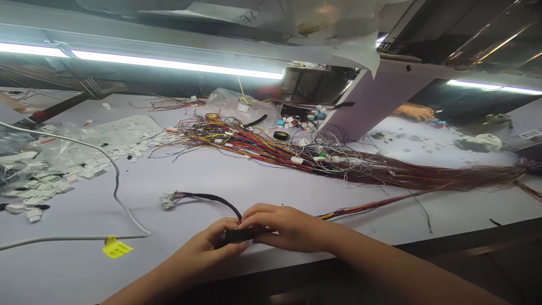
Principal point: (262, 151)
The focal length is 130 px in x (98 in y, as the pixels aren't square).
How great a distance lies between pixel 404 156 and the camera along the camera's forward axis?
0.578 metres

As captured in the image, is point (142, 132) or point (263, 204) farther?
point (142, 132)

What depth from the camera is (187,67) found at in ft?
0.721

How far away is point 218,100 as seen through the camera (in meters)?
0.623

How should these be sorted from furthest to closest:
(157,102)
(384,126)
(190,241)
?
1. (384,126)
2. (157,102)
3. (190,241)

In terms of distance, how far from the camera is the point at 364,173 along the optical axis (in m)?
0.447

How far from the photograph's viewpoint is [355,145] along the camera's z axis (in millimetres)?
592

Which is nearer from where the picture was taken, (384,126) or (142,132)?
(142,132)

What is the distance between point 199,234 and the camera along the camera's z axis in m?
0.210

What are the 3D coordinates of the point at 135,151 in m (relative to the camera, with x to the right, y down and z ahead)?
(-0.388, -0.001, 0.410)

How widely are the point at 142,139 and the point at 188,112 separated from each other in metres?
0.263

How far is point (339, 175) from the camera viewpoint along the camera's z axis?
0.428 m

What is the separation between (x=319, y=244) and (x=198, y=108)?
758 millimetres

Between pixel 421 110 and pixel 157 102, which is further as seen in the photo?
pixel 421 110

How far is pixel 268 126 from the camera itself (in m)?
0.619

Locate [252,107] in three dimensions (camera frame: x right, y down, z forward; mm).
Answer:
(-46, -281, 652)

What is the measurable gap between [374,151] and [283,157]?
1.407 feet

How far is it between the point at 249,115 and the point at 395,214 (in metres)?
0.665

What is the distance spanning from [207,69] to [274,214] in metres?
0.331

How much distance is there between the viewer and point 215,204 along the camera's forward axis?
13.01 inches

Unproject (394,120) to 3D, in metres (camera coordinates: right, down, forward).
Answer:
(0.867, -0.264, 0.870)

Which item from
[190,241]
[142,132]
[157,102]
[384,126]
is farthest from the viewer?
[384,126]

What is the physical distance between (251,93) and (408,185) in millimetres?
1831
